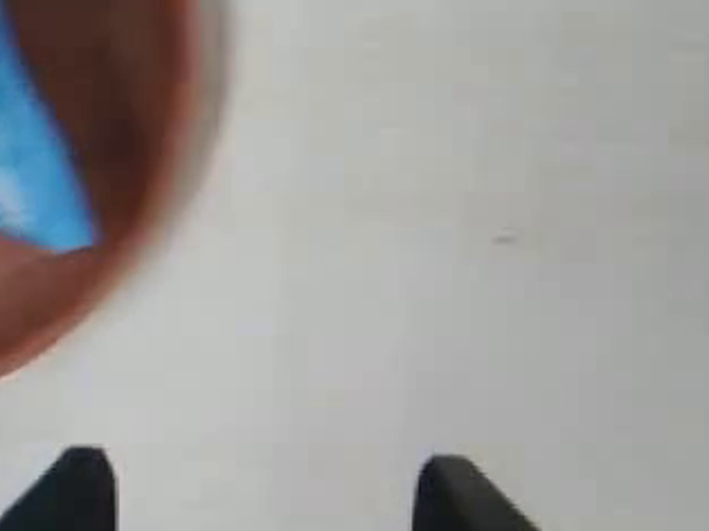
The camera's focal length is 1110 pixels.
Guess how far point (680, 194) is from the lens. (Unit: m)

0.25 meters

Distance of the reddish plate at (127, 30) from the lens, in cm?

24 centimeters

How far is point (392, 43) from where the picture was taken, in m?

0.24 meters

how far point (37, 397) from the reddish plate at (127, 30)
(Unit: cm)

9 centimeters

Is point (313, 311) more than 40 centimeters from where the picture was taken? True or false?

false

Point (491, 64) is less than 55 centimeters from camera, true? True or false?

true

